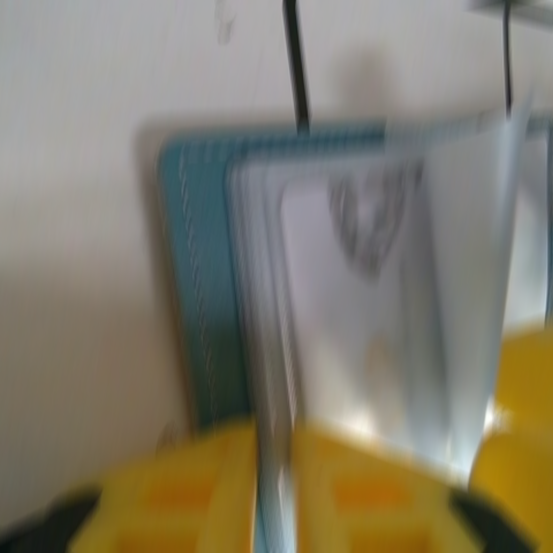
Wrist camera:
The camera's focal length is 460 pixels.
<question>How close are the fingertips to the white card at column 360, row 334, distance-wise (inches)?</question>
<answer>1.2in</answer>
